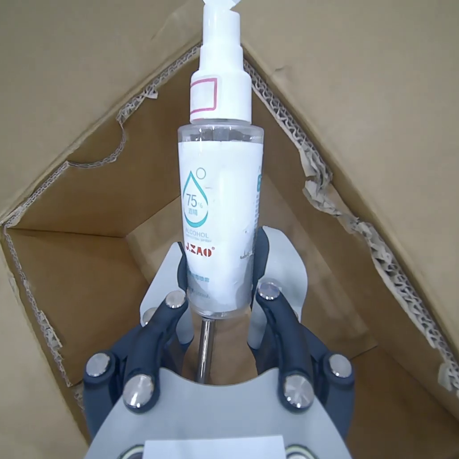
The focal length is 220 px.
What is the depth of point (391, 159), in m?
0.099
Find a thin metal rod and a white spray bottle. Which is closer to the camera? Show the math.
Thin metal rod: pixel (202, 377), depth ≈ 27.4 cm
White spray bottle: pixel (220, 149), depth ≈ 8.1 cm
Comparison: 8.1 < 27.4
Closer to the camera: white spray bottle
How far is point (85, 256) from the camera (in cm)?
24.2
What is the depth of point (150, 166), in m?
0.214
